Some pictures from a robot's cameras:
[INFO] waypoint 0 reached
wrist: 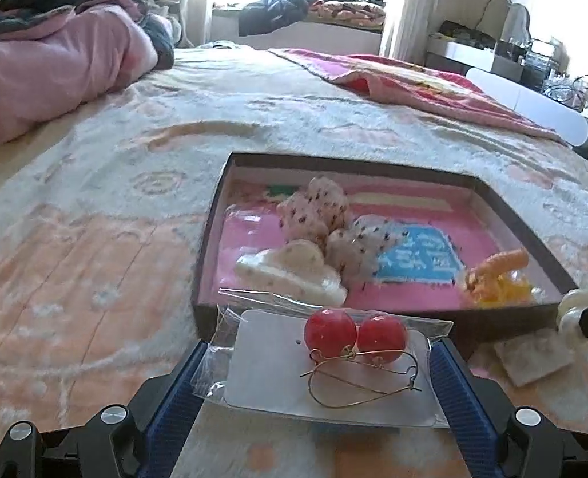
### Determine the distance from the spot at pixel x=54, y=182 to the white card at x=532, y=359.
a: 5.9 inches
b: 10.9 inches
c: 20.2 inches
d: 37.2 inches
c: 20.2 inches

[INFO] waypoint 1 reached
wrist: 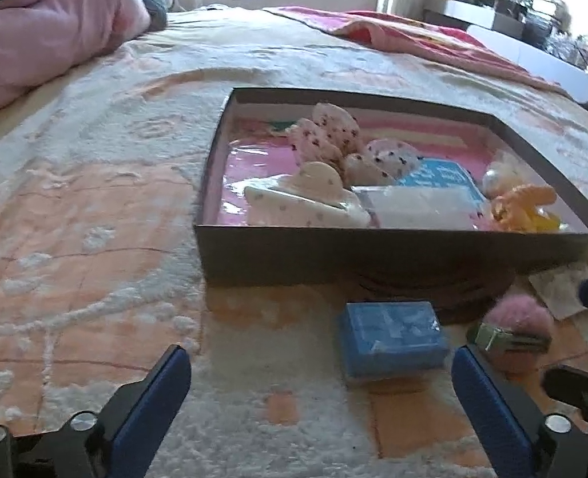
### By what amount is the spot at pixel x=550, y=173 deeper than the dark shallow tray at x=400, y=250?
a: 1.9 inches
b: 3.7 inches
b: 3.7 inches

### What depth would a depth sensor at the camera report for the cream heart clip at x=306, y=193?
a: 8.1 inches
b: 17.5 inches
a: 8.1 inches

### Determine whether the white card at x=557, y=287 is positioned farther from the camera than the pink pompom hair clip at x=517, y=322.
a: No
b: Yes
b: Yes

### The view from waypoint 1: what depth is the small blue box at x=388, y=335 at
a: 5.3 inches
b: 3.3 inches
a: 5.3 inches

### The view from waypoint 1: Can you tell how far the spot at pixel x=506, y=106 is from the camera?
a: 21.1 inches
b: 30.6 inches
a: 21.1 inches

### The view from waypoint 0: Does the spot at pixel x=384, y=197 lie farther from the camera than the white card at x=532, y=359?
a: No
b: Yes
b: Yes

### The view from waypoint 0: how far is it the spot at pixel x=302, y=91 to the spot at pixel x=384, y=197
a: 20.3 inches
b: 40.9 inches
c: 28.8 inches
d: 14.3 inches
a: 20.3 inches

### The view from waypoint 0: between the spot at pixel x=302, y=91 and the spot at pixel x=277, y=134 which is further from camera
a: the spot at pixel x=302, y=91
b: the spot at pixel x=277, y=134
a: the spot at pixel x=302, y=91

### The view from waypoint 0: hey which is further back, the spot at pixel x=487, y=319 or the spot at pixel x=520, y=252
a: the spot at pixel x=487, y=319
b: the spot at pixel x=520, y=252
b: the spot at pixel x=520, y=252

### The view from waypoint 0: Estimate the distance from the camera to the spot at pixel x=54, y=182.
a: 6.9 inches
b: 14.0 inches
b: 14.0 inches

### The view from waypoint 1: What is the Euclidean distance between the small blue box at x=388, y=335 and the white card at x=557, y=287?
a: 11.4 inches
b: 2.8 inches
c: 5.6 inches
c: 5.6 inches

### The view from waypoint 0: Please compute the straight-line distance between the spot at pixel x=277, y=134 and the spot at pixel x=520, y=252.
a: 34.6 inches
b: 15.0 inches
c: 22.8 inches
b: 15.0 inches

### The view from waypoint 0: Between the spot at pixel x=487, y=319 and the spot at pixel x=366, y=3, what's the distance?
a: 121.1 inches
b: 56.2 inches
a: 121.1 inches

